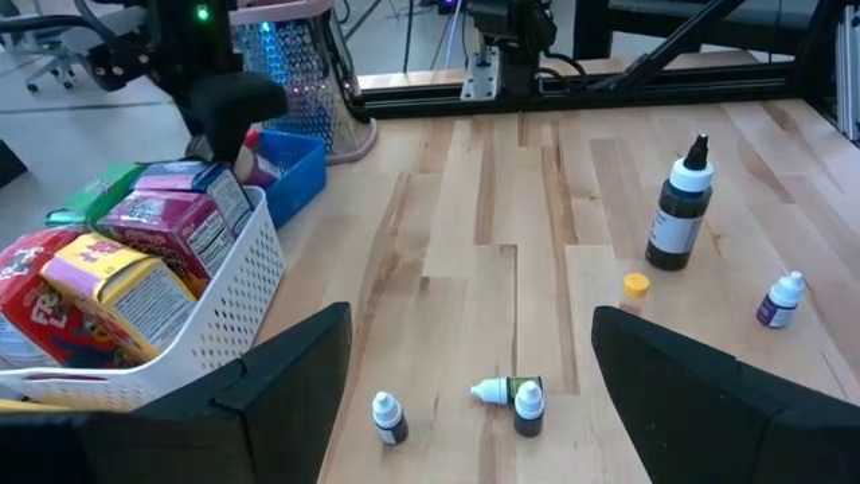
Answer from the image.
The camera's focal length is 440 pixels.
Measured at the fingertips, my distance to the tall dark bottle seen at (685,194) is 28.6 centimetres.
The straight-line distance between the gripper tips and the small bottle seen at (784,296) is 30.5 centimetres.
